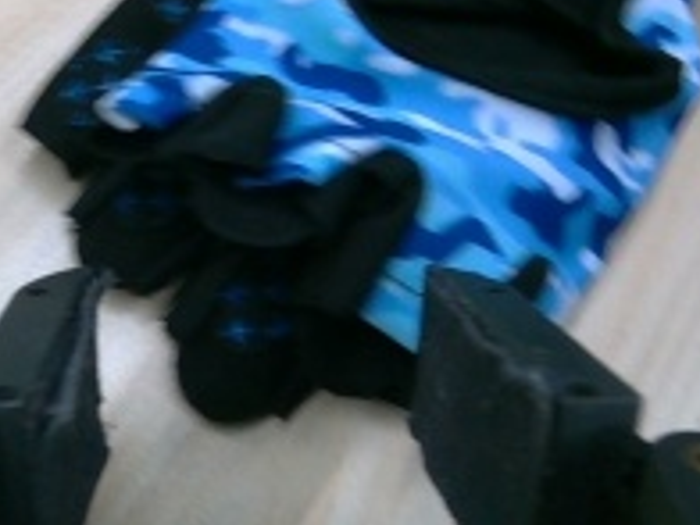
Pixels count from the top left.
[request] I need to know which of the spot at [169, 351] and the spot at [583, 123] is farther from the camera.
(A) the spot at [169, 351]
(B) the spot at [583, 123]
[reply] B
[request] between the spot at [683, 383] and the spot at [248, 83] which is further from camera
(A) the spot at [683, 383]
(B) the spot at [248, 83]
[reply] A
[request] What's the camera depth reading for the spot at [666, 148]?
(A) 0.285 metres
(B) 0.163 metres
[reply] B
